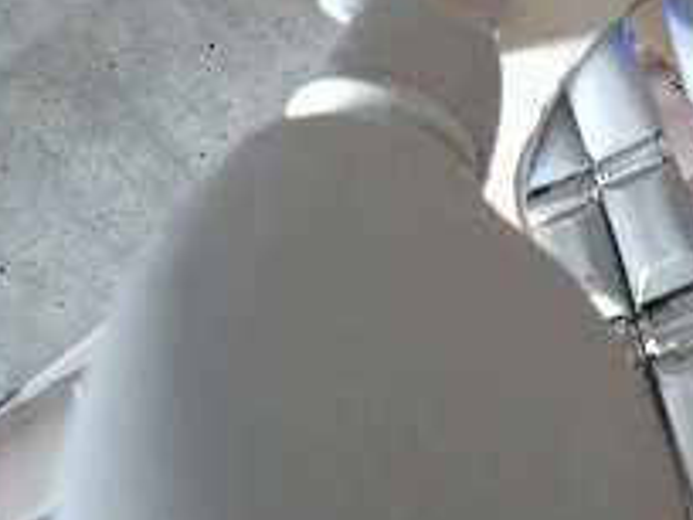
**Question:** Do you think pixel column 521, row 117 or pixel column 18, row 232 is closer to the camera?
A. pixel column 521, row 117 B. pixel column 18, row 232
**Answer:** A

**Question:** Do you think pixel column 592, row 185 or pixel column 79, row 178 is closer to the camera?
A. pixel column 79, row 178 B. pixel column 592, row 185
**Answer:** B

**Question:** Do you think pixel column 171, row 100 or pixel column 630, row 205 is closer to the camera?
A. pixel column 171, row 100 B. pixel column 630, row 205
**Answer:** B

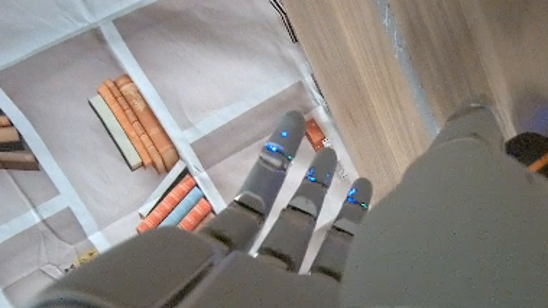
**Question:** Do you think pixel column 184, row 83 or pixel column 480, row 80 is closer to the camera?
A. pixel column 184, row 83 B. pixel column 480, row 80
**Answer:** B

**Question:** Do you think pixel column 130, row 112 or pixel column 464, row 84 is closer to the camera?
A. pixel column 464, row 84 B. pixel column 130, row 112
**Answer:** A

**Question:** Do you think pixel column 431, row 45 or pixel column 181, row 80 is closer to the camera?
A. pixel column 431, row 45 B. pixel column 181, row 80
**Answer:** A

